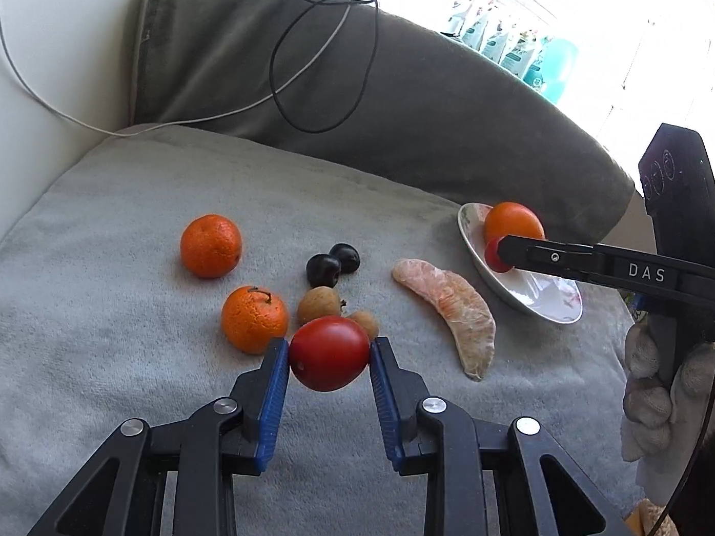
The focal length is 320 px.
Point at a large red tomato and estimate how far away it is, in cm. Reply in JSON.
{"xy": [331, 348], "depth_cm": 11.1}
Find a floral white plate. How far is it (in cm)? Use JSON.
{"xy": [553, 297], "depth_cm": 28.6}
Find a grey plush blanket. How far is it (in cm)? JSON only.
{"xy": [86, 327], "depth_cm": 13.4}
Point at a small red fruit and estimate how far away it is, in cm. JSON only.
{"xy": [490, 255], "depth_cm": 27.4}
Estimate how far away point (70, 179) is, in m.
0.204
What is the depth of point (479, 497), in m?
0.046
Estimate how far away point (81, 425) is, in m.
0.099
